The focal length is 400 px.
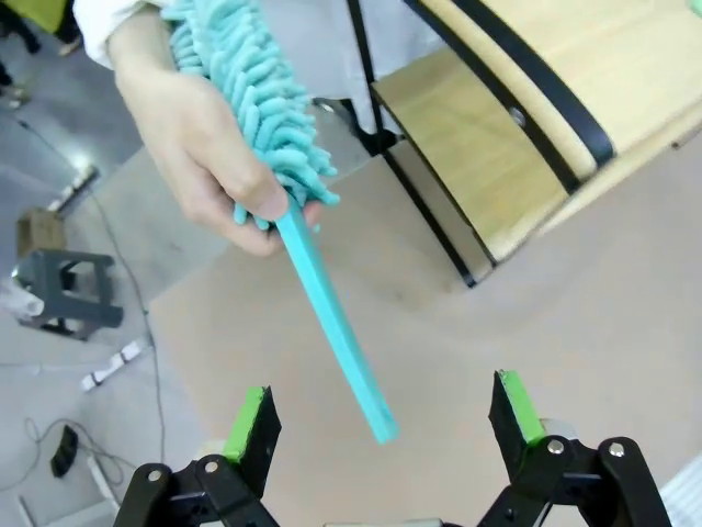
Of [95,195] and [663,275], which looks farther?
[95,195]

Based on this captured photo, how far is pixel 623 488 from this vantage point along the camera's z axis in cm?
6.8

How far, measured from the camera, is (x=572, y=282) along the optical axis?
0.442m

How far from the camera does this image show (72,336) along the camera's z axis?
148.7 centimetres

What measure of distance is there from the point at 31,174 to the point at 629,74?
8.923ft

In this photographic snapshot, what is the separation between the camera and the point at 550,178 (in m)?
0.308

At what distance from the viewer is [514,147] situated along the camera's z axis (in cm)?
31.7

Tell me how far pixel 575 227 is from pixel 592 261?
49mm

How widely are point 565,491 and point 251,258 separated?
47.5cm

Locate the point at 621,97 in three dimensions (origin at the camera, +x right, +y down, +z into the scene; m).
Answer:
(0.114, -0.074, 0.133)

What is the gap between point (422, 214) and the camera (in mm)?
482

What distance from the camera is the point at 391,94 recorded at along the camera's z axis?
13.51 inches

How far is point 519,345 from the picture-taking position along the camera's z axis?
0.441 m

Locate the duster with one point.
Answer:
[329,318]

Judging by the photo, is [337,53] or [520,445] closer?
[520,445]

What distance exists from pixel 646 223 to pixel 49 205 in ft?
8.079

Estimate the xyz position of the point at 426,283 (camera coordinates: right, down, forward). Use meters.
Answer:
(0.084, 0.016, 0.471)

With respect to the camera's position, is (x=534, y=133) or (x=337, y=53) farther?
(x=337, y=53)
